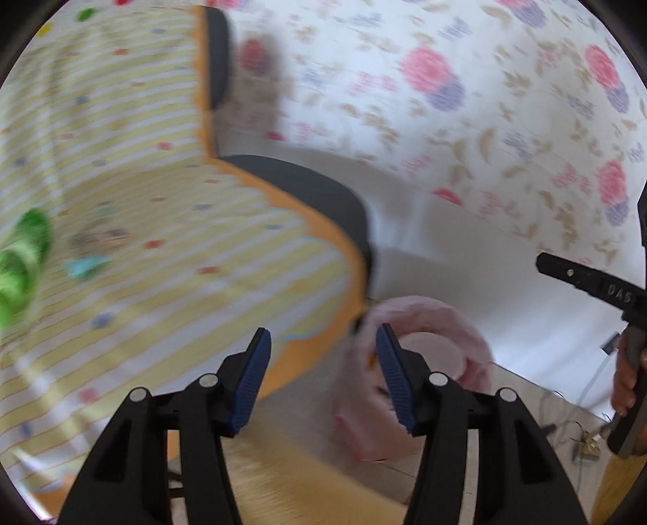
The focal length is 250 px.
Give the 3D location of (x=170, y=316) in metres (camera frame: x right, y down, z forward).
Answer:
(-0.109, 0.031, 0.153)

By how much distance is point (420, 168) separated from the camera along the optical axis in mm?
501

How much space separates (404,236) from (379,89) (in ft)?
1.238

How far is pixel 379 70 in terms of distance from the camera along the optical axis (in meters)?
0.403

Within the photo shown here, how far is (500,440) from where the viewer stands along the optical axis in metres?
0.046

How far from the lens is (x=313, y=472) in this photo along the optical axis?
0.685 ft

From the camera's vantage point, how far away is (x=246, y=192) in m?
0.285

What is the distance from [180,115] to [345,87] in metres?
0.372

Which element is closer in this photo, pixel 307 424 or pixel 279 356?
pixel 279 356

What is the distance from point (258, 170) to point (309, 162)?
35.0cm

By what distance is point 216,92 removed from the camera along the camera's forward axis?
0.338 metres

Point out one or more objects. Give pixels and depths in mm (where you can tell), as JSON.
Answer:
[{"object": "small teal wrapper", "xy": [87, 266]}, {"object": "pink-lined trash bin", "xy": [457, 323], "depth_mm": 439}, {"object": "striped tablecloth", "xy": [161, 303], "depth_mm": 159}, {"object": "green bottle", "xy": [20, 258]}, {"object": "dark office chair", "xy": [303, 189], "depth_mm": 296}]

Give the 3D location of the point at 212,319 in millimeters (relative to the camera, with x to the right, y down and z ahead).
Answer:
(-77, 33, 160)

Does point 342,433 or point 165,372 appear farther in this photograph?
point 342,433

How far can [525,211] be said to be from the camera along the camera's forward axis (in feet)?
1.335

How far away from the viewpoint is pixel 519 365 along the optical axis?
61.9cm

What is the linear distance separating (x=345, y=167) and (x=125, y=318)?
58.9 centimetres
